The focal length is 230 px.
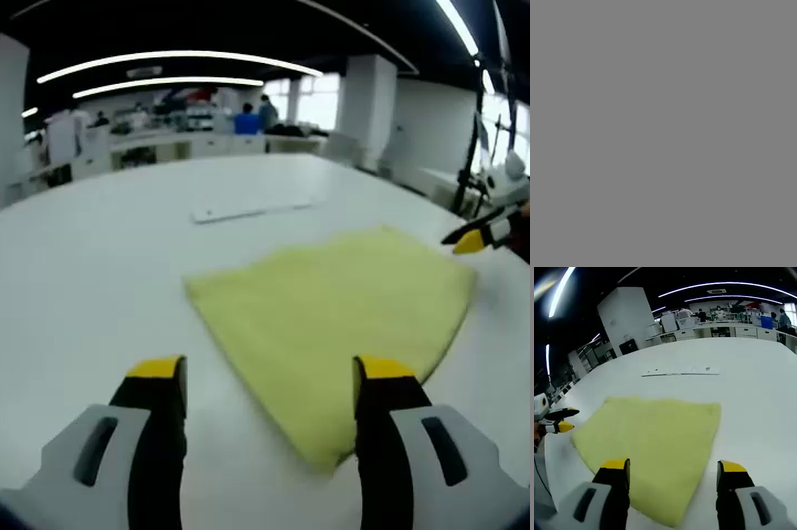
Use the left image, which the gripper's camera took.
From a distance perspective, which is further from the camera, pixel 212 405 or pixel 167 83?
pixel 167 83

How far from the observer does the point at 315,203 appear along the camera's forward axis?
0.46m

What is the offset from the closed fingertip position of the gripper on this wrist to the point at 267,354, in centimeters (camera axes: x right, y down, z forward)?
(0.3, 2.0, 4.4)

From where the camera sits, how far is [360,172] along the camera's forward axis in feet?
2.77

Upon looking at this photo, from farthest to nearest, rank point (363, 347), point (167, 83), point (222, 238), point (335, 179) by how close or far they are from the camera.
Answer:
point (167, 83), point (335, 179), point (222, 238), point (363, 347)

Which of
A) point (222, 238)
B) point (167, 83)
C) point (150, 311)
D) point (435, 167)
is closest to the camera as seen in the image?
point (150, 311)

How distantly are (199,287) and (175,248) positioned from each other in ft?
0.30

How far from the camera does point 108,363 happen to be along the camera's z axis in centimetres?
14.5

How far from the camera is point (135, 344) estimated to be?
0.17 meters

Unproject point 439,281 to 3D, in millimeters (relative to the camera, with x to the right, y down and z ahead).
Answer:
(244, 24, 261)

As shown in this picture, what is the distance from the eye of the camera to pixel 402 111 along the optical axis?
3337 millimetres

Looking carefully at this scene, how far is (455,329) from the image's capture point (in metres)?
0.19

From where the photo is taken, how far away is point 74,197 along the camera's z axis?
0.48 meters

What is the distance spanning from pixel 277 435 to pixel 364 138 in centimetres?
456.9

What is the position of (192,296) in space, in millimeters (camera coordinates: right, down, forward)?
(-70, 31, 219)

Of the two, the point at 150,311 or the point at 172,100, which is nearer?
the point at 150,311

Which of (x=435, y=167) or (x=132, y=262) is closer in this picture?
(x=132, y=262)

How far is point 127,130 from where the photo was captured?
402.2cm

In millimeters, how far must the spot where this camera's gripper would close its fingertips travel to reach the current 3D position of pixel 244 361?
46

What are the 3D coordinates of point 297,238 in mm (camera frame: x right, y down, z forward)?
(47, -39, 333)

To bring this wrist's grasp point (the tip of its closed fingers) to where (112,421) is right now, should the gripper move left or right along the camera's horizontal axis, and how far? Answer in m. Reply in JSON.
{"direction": "left", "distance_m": 0.049}

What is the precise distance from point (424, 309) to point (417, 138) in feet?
15.83

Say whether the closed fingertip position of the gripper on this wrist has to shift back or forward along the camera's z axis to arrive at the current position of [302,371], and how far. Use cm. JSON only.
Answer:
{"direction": "forward", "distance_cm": 3.2}

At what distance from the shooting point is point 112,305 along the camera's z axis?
0.20m

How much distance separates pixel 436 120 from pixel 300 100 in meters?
3.30

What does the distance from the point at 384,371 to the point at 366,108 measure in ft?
15.33

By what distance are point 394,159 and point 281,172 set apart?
435.9cm
